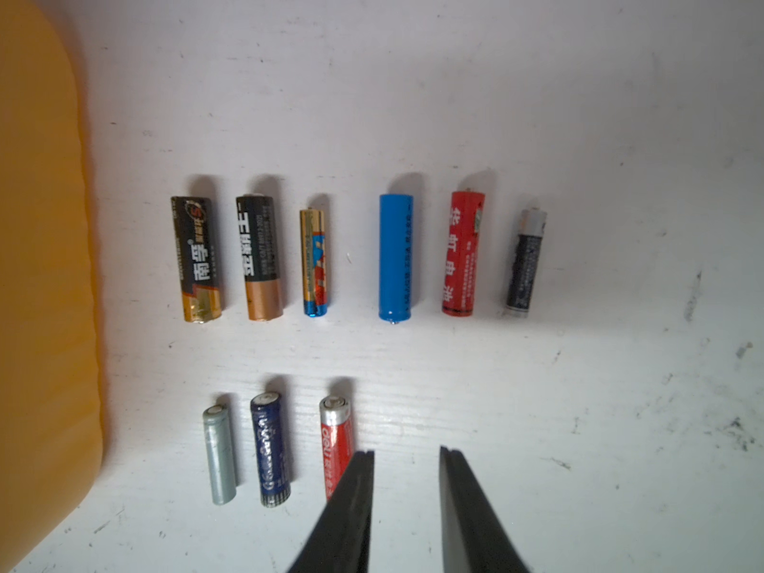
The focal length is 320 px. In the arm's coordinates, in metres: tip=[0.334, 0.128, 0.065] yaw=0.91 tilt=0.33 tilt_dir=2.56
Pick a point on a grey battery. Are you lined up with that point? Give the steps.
Grey battery: at (218, 442)
Going straight down, the gripper lands at: (405, 385)
Error right in the picture ~ -0.085 m
Error up in the picture ~ -0.024 m
Picture right, in the arm's axes = (cos(yaw), sin(yaw)) = (cos(0.91), sin(0.91)) = (0.614, 0.790)
Picture up, in the arm's axes = (-sin(yaw), cos(yaw)) = (-0.790, 0.614)
Move = error right * picture right + error up * picture up = -0.085 * (0.614, 0.790) + (-0.024) * (-0.790, 0.614) = (-0.033, -0.082) m
Target = tip + move = (0.334, 0.128) + (-0.033, -0.082) = (0.301, 0.046) m
Length of the move = sqrt((-0.033)**2 + (-0.082)**2) = 0.088 m
Lined up (within 0.02 m)? 0.088 >= 0.02, so no
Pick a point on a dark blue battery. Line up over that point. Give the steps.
Dark blue battery: at (394, 204)
Going straight down, the gripper lands at: (405, 385)
Error right in the picture ~ -0.006 m
Error up in the picture ~ 0.076 m
Picture right, in the arm's axes = (cos(yaw), sin(yaw)) = (cos(0.91), sin(0.91)) = (0.614, 0.790)
Picture up, in the arm's axes = (-sin(yaw), cos(yaw)) = (-0.790, 0.614)
Move = error right * picture right + error up * picture up = -0.006 * (0.614, 0.790) + 0.076 * (-0.790, 0.614) = (-0.064, 0.042) m
Target = tip + move = (0.334, 0.128) + (-0.064, 0.042) = (0.270, 0.170) m
Length of the move = sqrt((-0.064)**2 + 0.042**2) = 0.077 m
Lined up before moving (within 0.02 m)? 0.077 >= 0.02, so no
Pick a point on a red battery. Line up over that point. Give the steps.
Red battery: at (467, 204)
Going straight down, the gripper lands at: (405, 385)
Error right in the picture ~ 0.022 m
Error up in the picture ~ 0.076 m
Picture right, in the arm's axes = (cos(yaw), sin(yaw)) = (cos(0.91), sin(0.91)) = (0.614, 0.790)
Picture up, in the arm's axes = (-sin(yaw), cos(yaw)) = (-0.790, 0.614)
Move = error right * picture right + error up * picture up = 0.022 * (0.614, 0.790) + 0.076 * (-0.790, 0.614) = (-0.047, 0.064) m
Target = tip + move = (0.334, 0.128) + (-0.047, 0.064) = (0.287, 0.192) m
Length of the move = sqrt((-0.047)**2 + 0.064**2) = 0.079 m
Lined up before moving (within 0.02 m)? 0.079 >= 0.02, so no
